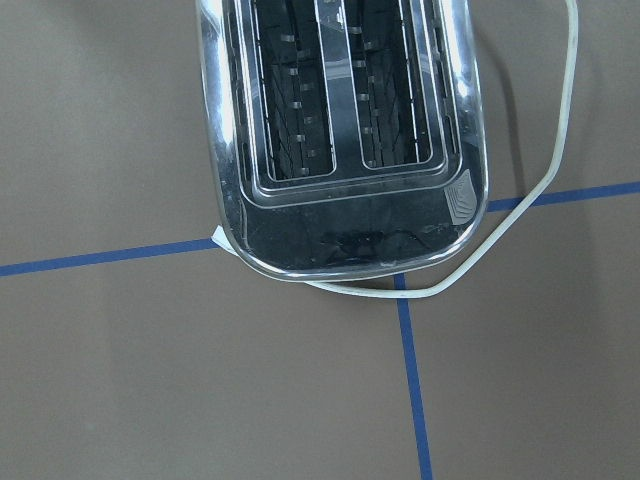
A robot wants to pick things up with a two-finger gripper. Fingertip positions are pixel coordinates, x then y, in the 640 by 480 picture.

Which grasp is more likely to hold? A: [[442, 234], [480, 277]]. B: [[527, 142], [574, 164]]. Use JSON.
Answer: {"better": "B", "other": "off_balance"}

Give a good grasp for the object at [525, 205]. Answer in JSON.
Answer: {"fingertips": [[519, 161], [561, 201]]}

